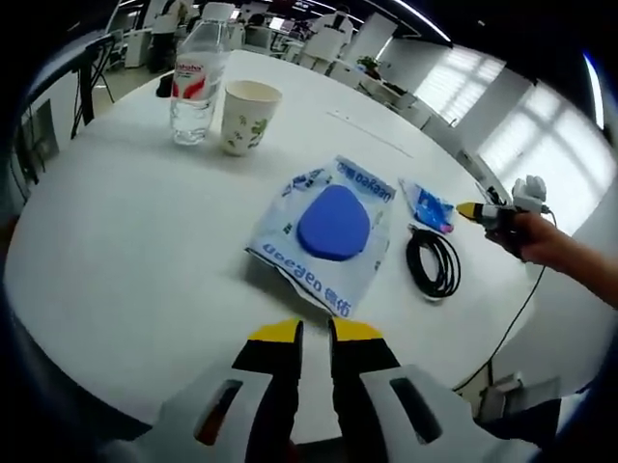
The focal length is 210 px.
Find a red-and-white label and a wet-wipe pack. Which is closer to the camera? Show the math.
Red-and-white label: at (187, 81), depth ≈ 13.4 cm
Wet-wipe pack: at (335, 285), depth ≈ 17.8 cm
Depths: 13.4 < 17.8
Answer: red-and-white label
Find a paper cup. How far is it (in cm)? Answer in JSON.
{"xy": [252, 101], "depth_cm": 16.5}
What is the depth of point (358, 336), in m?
0.084
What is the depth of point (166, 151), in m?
0.185
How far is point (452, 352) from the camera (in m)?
0.201
